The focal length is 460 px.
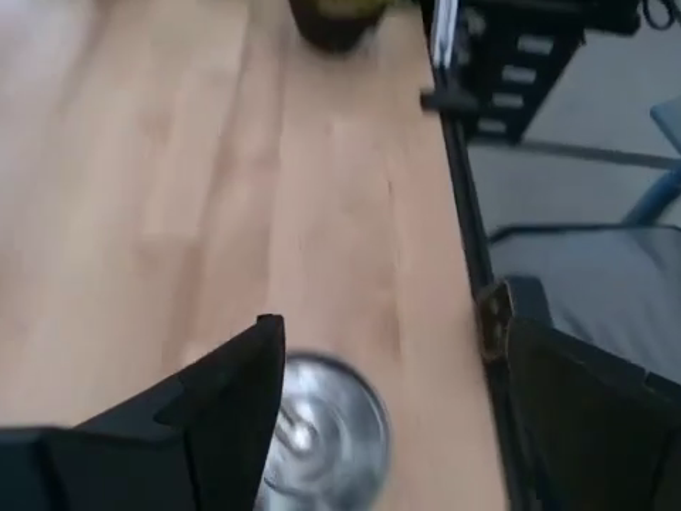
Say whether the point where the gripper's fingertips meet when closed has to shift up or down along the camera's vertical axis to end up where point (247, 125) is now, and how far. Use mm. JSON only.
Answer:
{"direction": "up", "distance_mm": 134}

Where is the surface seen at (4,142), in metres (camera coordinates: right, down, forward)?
(-0.261, -0.088, 0.365)

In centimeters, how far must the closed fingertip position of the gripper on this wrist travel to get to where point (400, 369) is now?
20.4

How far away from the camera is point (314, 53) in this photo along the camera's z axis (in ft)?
1.554

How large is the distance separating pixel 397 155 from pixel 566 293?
291mm

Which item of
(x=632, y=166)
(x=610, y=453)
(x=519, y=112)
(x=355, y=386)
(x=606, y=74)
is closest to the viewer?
(x=610, y=453)

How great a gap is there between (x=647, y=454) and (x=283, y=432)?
15.1cm

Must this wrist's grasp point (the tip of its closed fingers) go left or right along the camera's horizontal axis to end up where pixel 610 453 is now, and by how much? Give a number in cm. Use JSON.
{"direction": "right", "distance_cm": 2.7}

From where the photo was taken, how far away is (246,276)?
1.072 ft

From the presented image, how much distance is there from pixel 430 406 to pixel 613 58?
2.008m

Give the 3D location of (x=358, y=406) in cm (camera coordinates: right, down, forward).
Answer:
(0.8, 6.6, 19.9)

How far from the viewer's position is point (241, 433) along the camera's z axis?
77mm

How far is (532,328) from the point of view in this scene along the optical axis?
9.4cm

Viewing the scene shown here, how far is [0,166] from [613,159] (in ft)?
5.263

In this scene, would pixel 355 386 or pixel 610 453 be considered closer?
pixel 610 453

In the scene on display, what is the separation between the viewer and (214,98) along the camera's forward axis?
1.379ft

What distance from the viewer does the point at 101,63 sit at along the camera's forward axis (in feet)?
1.402

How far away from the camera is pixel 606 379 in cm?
7.0

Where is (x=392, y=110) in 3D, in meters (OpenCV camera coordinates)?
(0.050, -0.140, 0.444)

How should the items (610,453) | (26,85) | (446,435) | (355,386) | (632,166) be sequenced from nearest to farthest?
(610,453) < (355,386) < (446,435) < (26,85) < (632,166)

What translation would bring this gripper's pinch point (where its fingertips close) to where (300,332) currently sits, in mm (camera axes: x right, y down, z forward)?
(-41, 32, 200)

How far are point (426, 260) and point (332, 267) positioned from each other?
73 mm

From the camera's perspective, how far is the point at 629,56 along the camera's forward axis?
180.1cm

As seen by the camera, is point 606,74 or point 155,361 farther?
point 606,74

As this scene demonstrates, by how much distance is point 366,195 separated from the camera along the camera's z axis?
15.02 inches

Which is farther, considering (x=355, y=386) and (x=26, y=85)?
(x=26, y=85)

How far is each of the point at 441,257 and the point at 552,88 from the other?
434 millimetres
